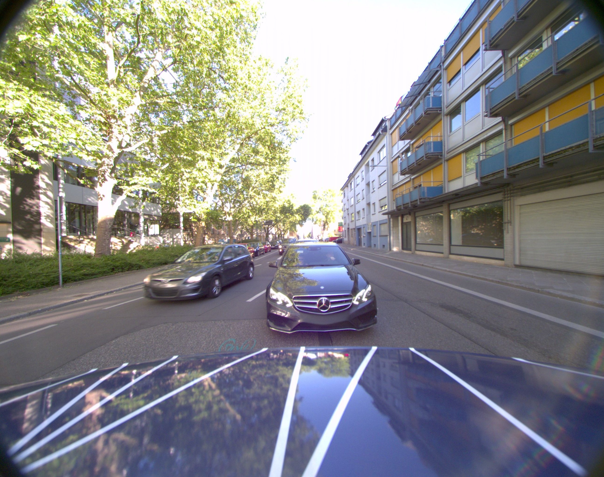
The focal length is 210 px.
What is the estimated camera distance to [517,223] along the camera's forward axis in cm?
875

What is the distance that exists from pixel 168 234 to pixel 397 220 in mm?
40493

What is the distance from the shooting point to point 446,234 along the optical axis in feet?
42.8

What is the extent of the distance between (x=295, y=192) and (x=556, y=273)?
32.8 metres

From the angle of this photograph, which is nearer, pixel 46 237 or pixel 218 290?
pixel 218 290

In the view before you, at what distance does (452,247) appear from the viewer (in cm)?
1273

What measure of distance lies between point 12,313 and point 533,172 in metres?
15.4

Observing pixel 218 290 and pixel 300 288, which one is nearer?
pixel 300 288

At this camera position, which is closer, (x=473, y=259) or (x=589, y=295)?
(x=589, y=295)

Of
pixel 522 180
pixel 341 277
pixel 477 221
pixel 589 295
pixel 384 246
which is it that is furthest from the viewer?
pixel 384 246

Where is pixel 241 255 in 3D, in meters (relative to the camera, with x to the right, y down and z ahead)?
(-2.38, 0.55, 8.14)

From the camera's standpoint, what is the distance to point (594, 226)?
6.42m

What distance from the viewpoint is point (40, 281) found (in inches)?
280

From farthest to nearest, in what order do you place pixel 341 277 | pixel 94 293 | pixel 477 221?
pixel 477 221 > pixel 94 293 > pixel 341 277

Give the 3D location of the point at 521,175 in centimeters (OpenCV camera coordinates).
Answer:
(741, -220, 721)

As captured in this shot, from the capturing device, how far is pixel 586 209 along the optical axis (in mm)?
6606

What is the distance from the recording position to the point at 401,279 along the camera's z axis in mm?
8619

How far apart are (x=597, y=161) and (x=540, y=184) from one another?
6.30 ft

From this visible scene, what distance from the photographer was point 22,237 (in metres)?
12.5

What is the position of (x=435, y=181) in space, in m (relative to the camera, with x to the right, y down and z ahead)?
(8.77, -3.96, 14.11)

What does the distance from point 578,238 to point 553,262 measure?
3.56 ft

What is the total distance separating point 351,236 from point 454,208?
27953 millimetres

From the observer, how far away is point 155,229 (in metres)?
30.8
